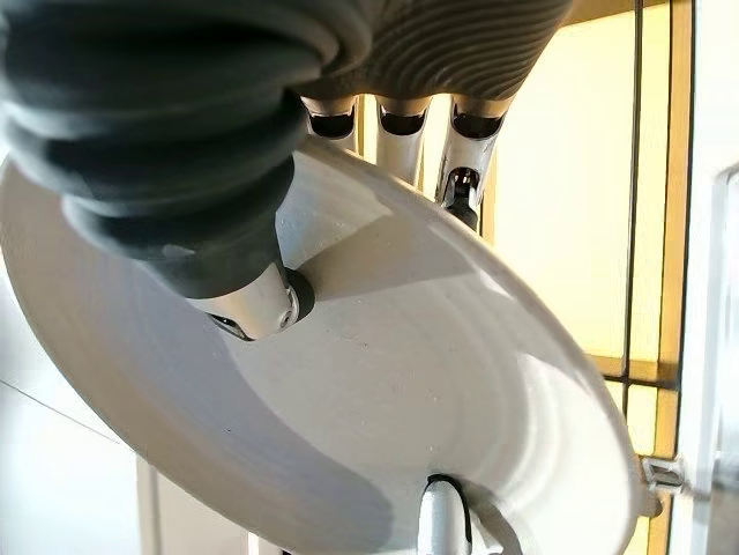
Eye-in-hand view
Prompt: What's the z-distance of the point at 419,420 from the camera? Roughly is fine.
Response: 6 inches.

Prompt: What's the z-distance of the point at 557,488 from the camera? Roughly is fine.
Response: 5 inches.

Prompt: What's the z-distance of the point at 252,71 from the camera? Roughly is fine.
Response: 2 inches.

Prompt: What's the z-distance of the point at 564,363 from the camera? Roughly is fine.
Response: 3 inches.

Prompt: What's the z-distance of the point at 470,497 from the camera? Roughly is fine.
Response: 6 inches.

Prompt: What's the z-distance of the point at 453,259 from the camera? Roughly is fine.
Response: 3 inches.

